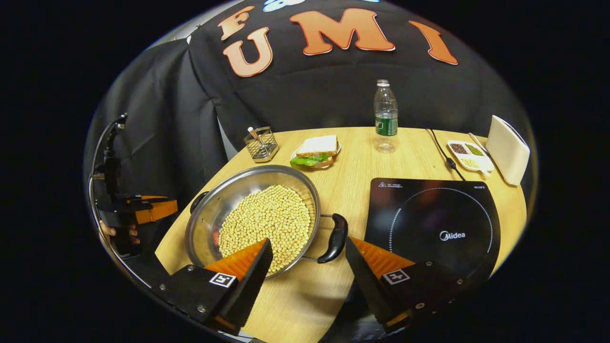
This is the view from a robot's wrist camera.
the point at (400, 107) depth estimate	427 mm
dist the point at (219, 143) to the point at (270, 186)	610 mm
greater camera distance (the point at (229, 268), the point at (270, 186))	the point at (270, 186)
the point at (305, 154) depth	386 mm
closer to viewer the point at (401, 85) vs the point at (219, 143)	the point at (401, 85)
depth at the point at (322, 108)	557 mm
